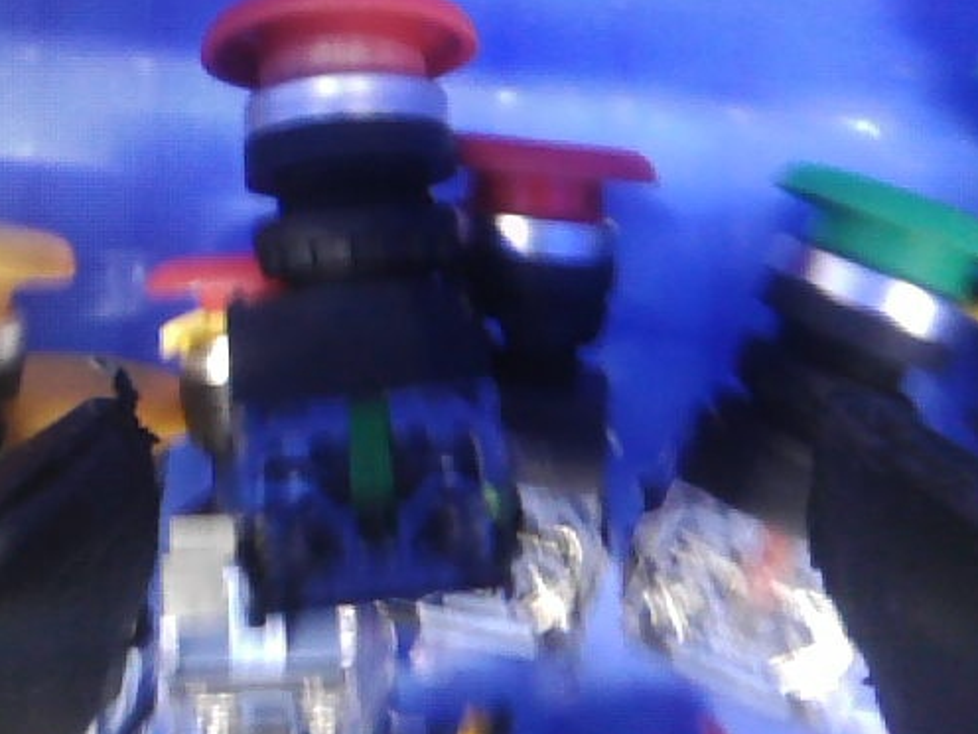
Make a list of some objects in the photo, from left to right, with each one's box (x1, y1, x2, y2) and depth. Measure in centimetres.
- red push button switch: [146, 253, 282, 310]; 14.4 cm
- red push button switch: [459, 134, 657, 223]; 14.3 cm

